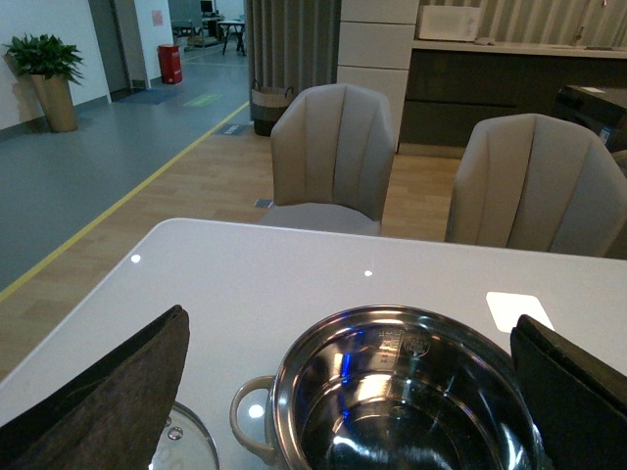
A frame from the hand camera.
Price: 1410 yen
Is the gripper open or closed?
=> The gripper is open.
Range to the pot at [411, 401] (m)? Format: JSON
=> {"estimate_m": 0.433}
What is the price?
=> The price is 1410 yen.
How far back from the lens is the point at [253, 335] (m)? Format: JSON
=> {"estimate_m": 0.585}
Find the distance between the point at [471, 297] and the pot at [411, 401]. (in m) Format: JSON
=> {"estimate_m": 0.307}
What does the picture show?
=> A shiny metal pot and a glass lid sit on a white table between two dark gripper fingers, with beige chairs and an open room behind.
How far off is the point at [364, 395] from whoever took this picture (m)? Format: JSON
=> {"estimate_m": 0.432}
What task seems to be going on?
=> The gripper seems to be handling a pot and its lid on a table.
